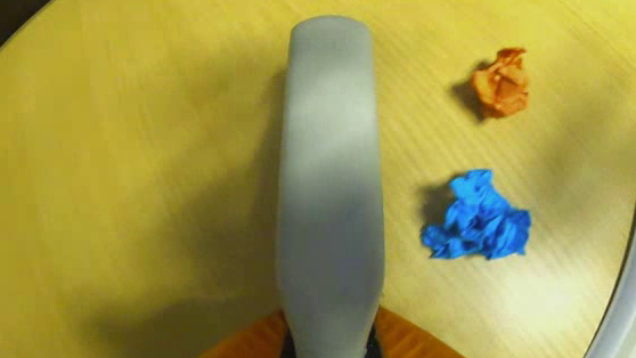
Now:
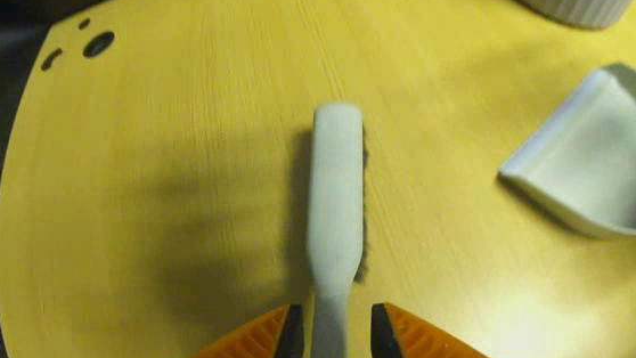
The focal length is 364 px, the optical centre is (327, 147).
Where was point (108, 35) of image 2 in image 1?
out of view
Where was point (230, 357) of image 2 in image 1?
on the gripper
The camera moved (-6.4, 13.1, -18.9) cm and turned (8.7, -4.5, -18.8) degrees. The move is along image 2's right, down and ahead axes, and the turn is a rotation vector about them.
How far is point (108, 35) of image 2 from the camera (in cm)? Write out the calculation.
In image 1: out of view, so can't triangulate
Depth by eye ≈ 44.1 cm
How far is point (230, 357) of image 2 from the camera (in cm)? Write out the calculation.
In image 1: it moves with the camera, so can't triangulate
Depth by eye ≈ 10.1 cm
